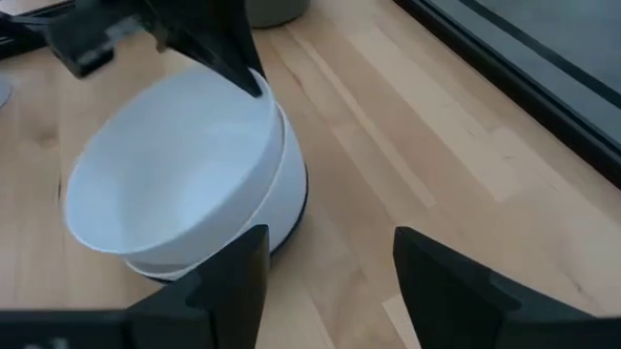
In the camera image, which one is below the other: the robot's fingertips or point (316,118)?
the robot's fingertips
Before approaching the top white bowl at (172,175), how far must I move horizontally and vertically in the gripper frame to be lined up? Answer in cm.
11.9 centimeters left and 3.0 centimeters down
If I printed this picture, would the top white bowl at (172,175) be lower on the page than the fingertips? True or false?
false
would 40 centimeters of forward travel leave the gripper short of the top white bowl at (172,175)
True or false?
false
